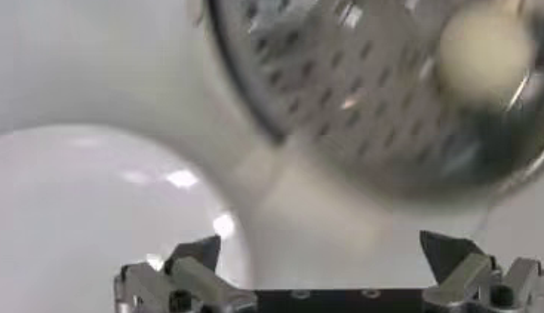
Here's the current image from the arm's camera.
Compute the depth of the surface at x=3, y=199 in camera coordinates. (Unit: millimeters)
423 mm
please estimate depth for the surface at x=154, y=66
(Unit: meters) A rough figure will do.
0.45 m
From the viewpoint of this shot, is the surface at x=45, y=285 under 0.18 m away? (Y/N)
N
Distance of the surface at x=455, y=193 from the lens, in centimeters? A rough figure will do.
33 cm
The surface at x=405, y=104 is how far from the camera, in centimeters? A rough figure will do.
37 cm
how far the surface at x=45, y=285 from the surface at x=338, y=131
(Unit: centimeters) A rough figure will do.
30 cm
